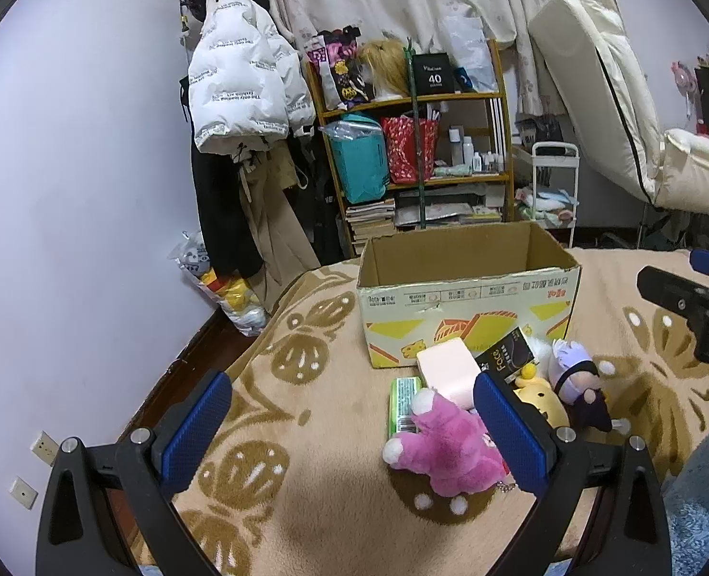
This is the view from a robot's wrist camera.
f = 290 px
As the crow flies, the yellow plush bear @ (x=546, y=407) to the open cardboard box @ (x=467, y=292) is 14 centimeters.
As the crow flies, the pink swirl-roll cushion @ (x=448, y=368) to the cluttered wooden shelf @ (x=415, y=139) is 90 centimeters.
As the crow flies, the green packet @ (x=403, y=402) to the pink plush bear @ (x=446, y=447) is 8 centimeters.
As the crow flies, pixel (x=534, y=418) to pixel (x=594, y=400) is 20 centimeters.
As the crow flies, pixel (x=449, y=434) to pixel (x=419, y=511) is 10 centimeters.
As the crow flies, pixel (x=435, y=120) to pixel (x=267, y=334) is 93 centimeters.
